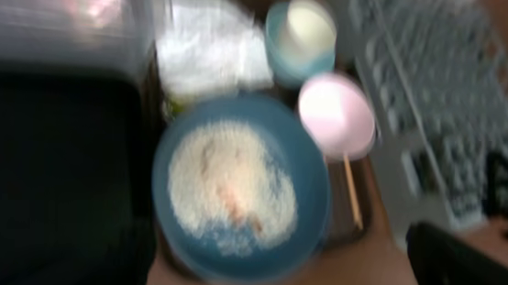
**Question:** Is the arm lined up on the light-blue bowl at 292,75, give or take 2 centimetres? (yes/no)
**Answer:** No

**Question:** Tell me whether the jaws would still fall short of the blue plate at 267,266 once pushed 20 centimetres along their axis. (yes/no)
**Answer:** No

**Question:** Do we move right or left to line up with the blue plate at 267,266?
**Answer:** Left

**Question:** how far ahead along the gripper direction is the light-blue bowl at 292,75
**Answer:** 33.9 centimetres

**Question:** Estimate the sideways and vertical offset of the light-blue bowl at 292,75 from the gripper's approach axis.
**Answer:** 1.5 centimetres right; 4.2 centimetres down

